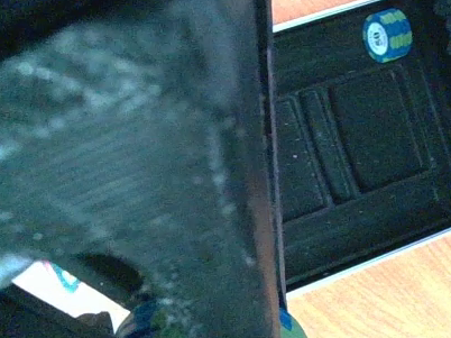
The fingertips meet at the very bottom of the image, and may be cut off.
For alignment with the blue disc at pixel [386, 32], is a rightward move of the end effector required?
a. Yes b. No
a
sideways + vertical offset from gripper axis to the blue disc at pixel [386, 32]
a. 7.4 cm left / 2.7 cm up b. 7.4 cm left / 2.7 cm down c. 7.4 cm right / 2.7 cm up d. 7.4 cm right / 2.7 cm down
c
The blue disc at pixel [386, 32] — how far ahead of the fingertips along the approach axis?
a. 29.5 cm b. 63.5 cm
a
